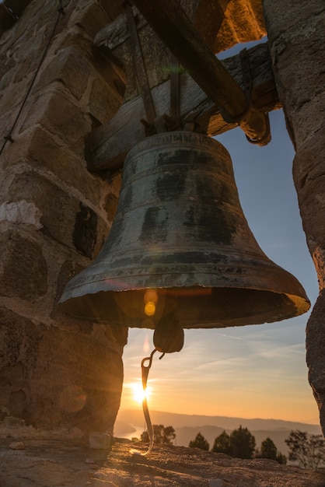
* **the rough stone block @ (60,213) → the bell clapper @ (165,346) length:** 0.67 metres
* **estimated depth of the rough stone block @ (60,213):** 1.66 metres
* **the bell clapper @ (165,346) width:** 0.10 metres
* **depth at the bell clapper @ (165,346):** 1.27 metres
